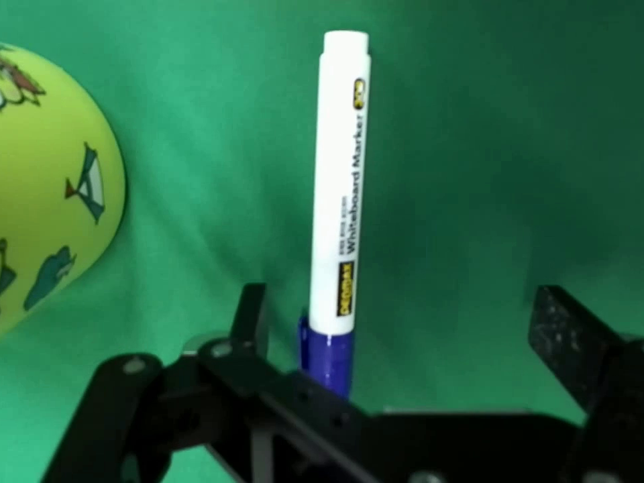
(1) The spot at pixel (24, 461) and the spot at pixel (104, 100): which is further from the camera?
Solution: spot at pixel (24, 461)
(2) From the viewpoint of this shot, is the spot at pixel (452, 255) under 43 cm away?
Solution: Yes.
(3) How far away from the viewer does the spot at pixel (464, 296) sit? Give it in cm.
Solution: 17.7
